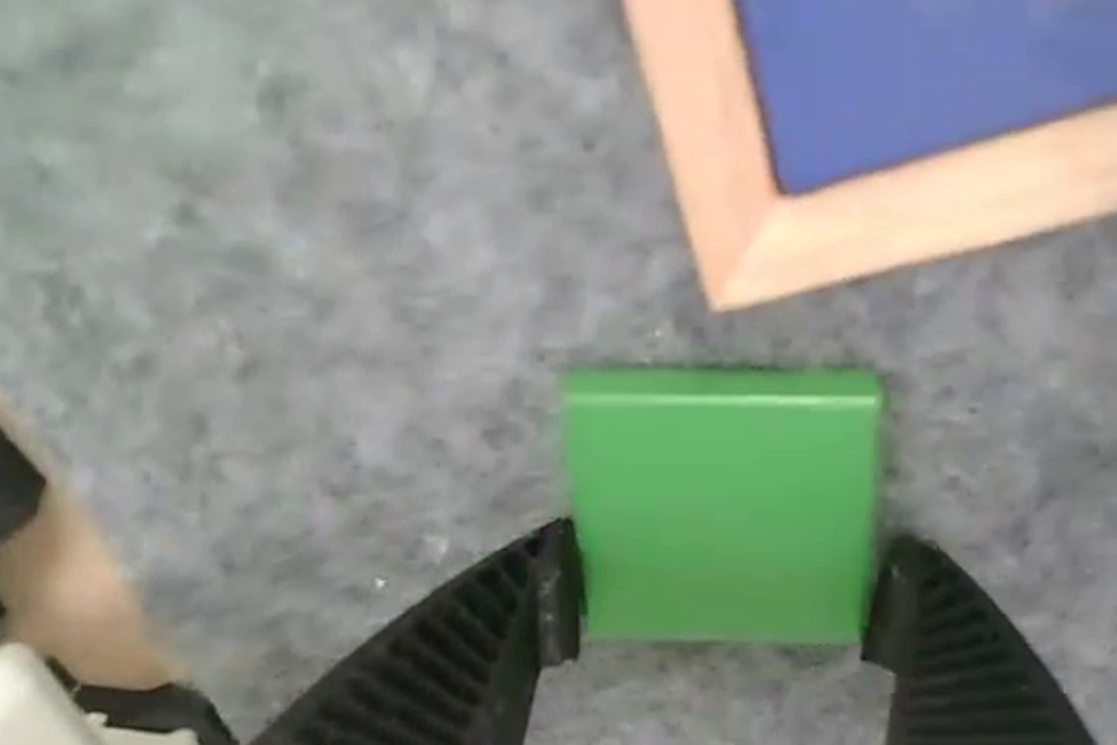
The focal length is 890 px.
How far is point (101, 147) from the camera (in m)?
0.104
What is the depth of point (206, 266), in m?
0.110
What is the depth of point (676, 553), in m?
0.123
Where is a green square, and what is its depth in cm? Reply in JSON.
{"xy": [721, 510], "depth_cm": 11.9}
